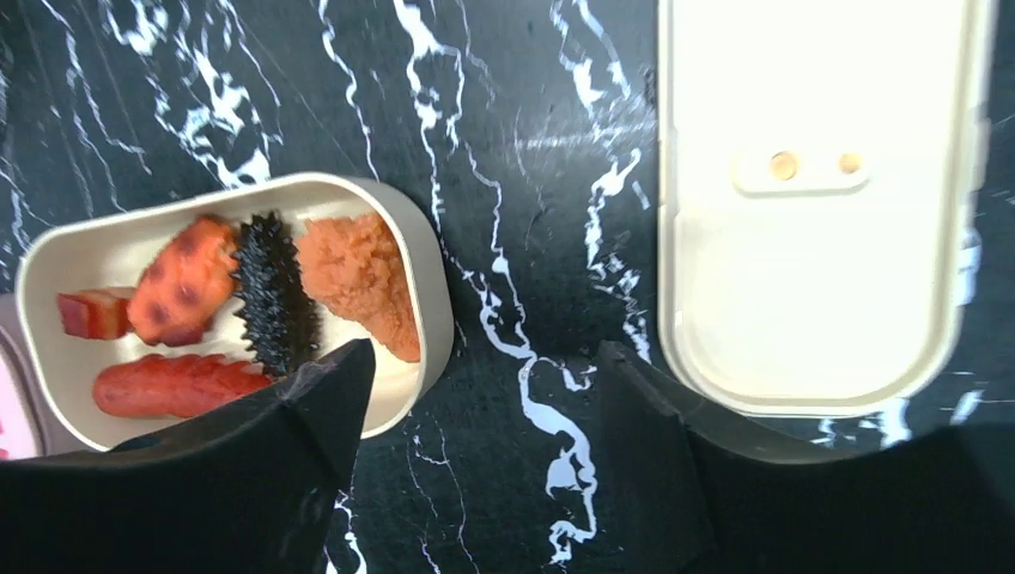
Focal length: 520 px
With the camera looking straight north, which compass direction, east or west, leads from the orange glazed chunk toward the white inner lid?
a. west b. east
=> b.
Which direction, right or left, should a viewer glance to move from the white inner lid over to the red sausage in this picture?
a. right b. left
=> b.
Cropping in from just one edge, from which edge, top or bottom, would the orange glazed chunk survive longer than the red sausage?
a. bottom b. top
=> a.
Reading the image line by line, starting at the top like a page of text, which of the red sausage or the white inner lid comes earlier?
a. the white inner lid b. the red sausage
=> a.
